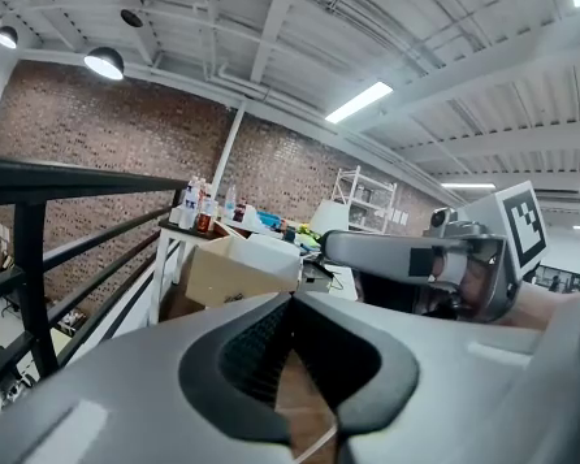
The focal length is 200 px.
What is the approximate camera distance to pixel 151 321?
1099mm

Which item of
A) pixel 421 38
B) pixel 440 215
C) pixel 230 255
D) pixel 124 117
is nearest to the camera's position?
pixel 440 215

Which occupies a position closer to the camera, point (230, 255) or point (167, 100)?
point (230, 255)

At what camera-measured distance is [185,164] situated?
112.79 inches

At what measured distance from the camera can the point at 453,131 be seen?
8.423ft

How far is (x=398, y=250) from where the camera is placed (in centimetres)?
11.6

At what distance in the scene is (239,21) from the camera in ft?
4.959

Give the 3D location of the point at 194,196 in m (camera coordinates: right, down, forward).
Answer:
(-0.543, -0.188, 1.040)

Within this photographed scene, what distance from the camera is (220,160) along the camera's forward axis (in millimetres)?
2906

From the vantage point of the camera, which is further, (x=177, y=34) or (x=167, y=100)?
(x=167, y=100)

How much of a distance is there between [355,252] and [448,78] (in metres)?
2.591

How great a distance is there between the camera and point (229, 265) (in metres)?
0.434

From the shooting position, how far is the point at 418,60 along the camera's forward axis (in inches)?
58.21

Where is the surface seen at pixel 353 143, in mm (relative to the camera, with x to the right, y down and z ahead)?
(1330, -1811, 3731)

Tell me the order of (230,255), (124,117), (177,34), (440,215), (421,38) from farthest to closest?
(124,117) → (177,34) → (421,38) → (230,255) → (440,215)

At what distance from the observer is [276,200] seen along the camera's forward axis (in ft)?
11.456

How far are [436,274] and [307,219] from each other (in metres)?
3.683

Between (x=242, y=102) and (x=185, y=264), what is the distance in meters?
2.663

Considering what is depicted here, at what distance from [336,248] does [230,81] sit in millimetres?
3387

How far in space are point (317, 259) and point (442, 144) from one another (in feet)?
12.682

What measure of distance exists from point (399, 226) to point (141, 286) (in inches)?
203.88

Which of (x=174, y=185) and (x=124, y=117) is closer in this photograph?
(x=174, y=185)

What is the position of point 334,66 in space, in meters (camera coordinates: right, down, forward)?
(0.626, -2.196, 2.064)
